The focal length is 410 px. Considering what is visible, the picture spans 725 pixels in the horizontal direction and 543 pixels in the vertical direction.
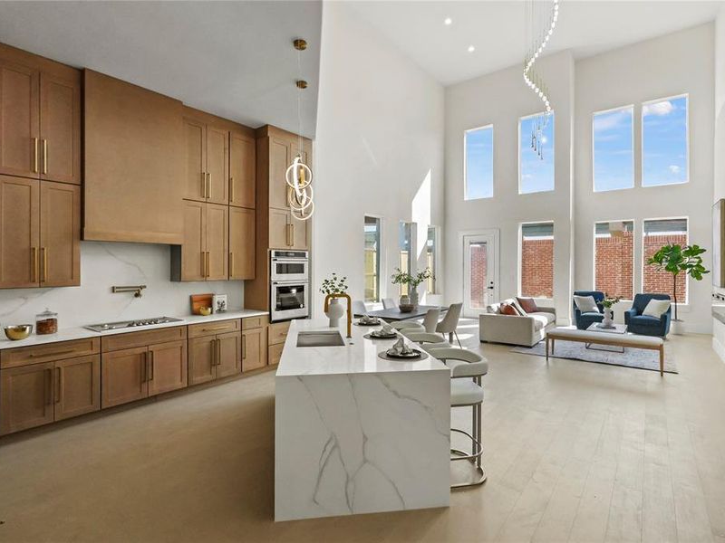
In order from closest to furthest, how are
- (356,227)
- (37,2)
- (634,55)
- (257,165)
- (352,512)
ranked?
1. (352,512)
2. (37,2)
3. (257,165)
4. (356,227)
5. (634,55)

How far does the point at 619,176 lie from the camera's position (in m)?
8.84

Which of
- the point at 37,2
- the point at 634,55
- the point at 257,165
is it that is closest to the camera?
the point at 37,2

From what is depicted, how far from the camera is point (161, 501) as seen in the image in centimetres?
235

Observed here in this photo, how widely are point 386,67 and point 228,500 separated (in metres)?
8.15

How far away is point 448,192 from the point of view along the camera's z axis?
1058 cm

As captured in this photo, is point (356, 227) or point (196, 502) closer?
point (196, 502)

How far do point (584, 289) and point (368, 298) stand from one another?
506cm

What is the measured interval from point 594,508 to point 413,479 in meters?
1.01

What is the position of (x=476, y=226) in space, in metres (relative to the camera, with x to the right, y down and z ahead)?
(2.84, -1.12, 10.17)

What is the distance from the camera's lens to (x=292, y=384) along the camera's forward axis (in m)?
2.13

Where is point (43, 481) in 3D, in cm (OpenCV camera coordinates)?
(-202, 133, 260)

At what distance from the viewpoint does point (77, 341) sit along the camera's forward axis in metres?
3.44

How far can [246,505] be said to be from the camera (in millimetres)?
2303

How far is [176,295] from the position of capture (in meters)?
4.75

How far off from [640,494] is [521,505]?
0.74 meters

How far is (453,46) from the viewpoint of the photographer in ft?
28.6

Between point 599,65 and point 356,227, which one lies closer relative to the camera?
point 356,227

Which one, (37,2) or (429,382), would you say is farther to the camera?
(37,2)

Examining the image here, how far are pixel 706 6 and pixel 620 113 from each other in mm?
2127

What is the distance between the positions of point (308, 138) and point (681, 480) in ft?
17.5

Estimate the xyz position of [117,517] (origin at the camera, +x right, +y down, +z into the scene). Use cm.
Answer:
(-133, 133, 222)

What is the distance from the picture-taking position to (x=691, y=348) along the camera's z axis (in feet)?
21.2
